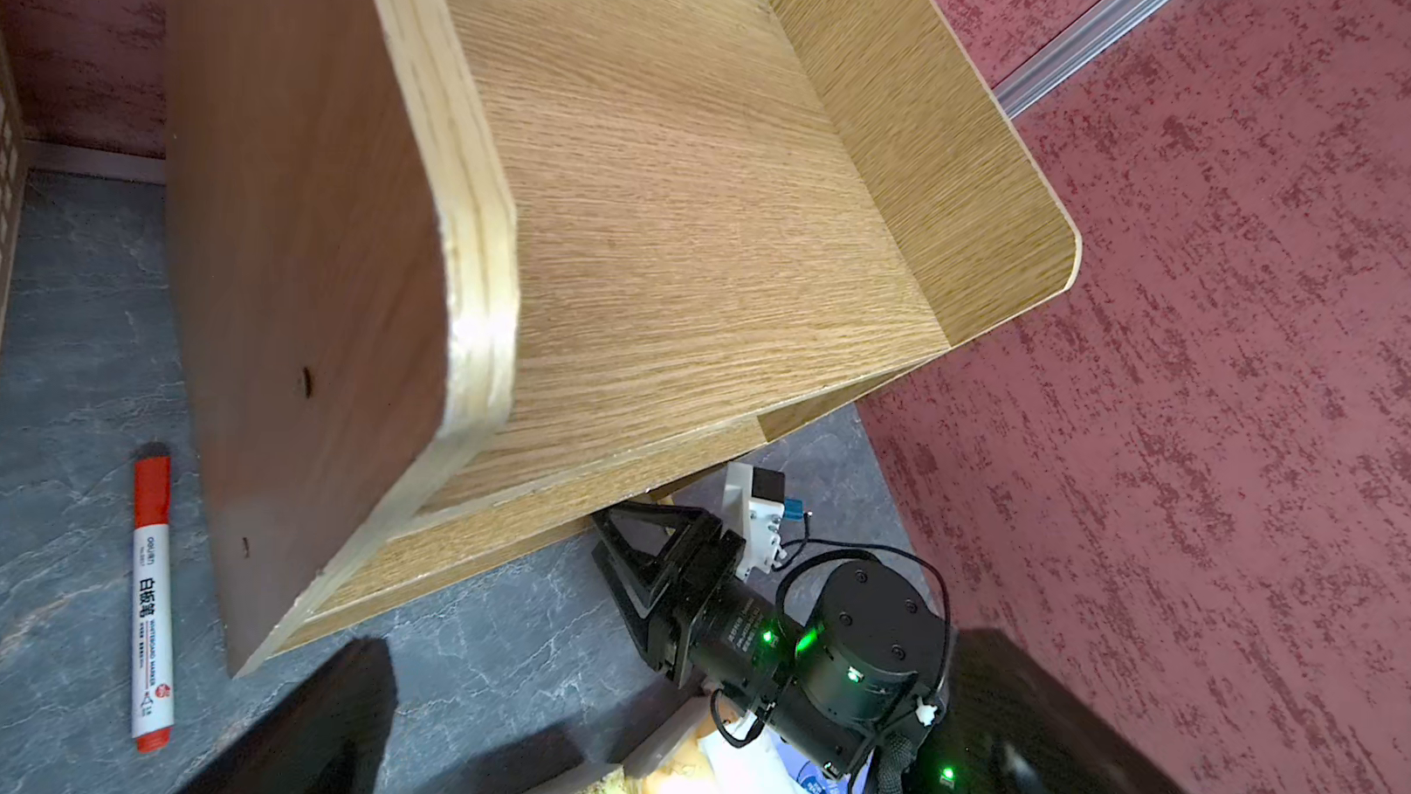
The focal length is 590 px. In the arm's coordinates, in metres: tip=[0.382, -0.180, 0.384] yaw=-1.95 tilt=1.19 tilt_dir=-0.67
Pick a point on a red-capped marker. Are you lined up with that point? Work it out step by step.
Red-capped marker: at (153, 629)
Going straight down, the gripper lands at: (301, 753)
Offset right in the image ~ -0.091 m
Offset up in the image ~ 0.050 m
Image right, in the arm's axes = (cos(yaw), sin(yaw)) = (cos(-1.95), sin(-1.95)) = (-0.370, -0.929)
Image up, in the arm's axes = (-sin(yaw), cos(yaw)) = (0.929, -0.370)
Move = offset right * image right + offset up * image up = -0.091 * (-0.370, -0.929) + 0.050 * (0.929, -0.370) = (0.080, 0.066) m
Target = tip + move = (0.382, -0.180) + (0.080, 0.066) = (0.462, -0.114) m
Length of the move = sqrt(0.080**2 + 0.066**2) = 0.104 m
Lined up (within 0.02 m)? 0.104 >= 0.02, so no
